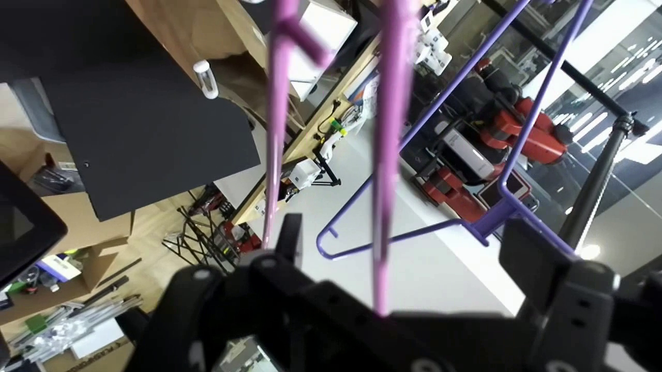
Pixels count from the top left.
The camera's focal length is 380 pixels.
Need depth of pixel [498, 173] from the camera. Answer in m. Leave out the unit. 2.30
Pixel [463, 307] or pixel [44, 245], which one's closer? pixel [44, 245]
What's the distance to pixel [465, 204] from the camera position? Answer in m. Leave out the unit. 2.42
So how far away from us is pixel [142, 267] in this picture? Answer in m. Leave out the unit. 3.64
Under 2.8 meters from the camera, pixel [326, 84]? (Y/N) Y
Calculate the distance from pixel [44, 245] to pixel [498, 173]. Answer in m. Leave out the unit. 2.23
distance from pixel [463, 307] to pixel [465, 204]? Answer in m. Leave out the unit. 0.63
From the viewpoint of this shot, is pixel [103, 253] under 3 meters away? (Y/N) Y
